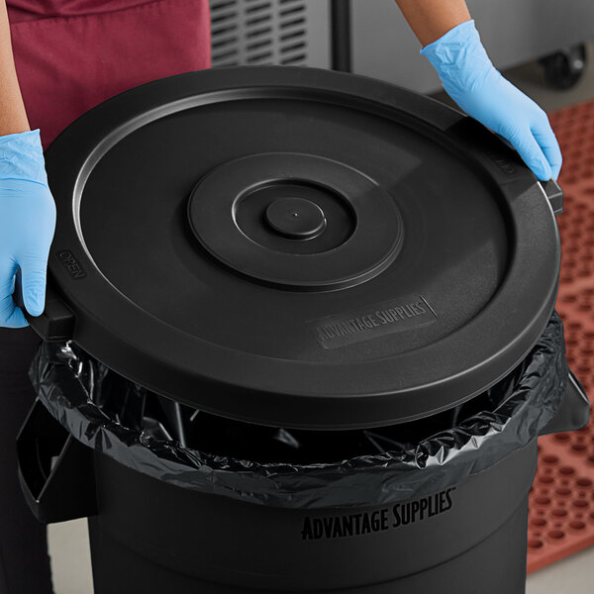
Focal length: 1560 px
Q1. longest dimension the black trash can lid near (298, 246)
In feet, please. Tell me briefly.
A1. Roughly 1.7 feet at its longest.

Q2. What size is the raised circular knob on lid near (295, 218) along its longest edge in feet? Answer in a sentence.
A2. I'd put the raised circular knob on lid near (295, 218) at 0.2 feet.

